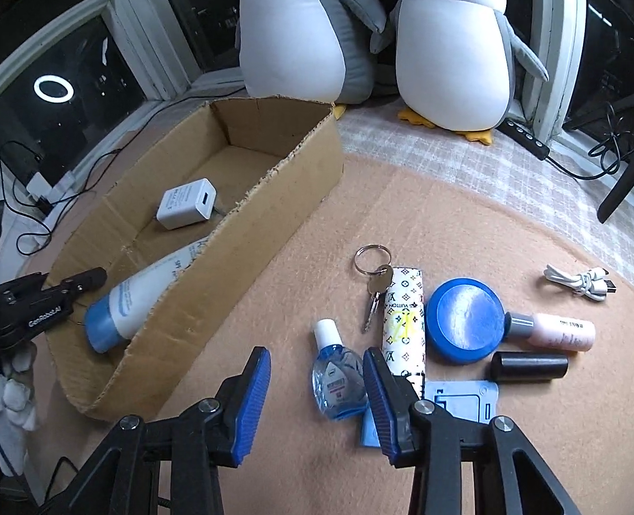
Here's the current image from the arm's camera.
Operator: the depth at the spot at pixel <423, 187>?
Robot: 206 millimeters.
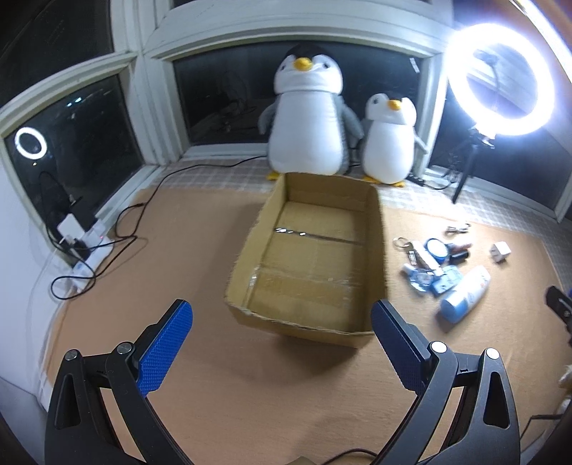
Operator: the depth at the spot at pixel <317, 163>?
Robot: 421 millimeters.
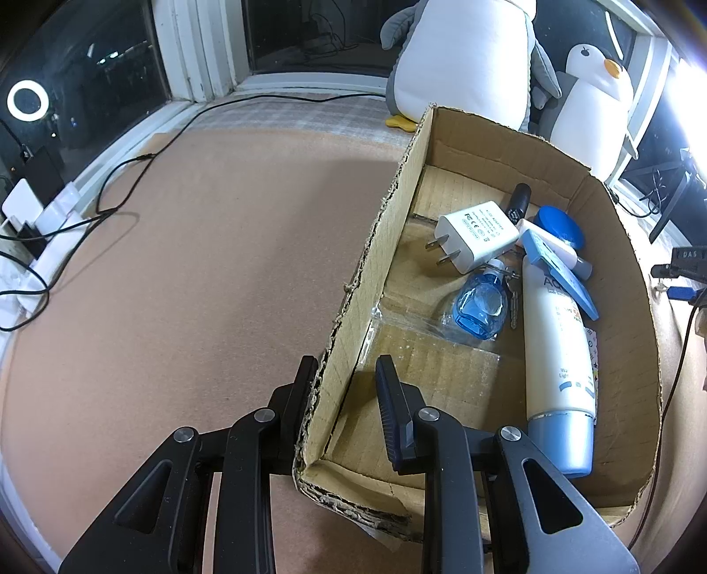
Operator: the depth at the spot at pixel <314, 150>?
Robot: 239 millimeters.
